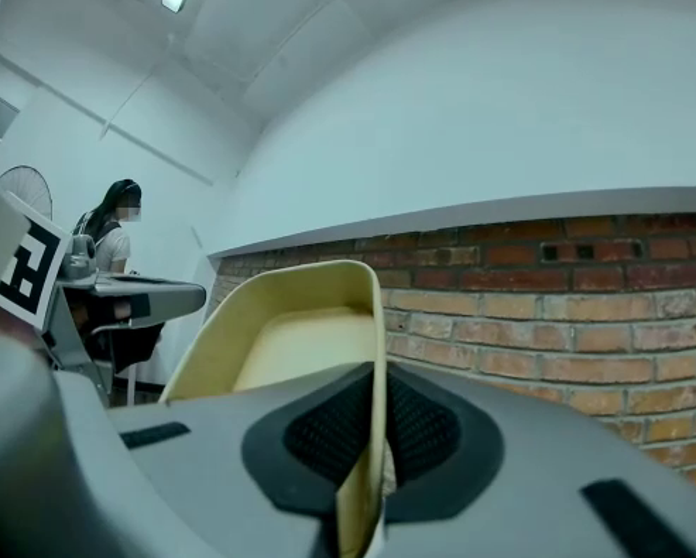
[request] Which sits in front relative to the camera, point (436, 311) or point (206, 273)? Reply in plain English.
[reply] Going with point (436, 311).
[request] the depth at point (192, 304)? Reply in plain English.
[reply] Depth: 7.5 in.
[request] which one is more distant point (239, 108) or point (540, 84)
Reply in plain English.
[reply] Point (239, 108) lies farther out.
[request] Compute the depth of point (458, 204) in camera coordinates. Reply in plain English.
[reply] It's about 13.7 in away.
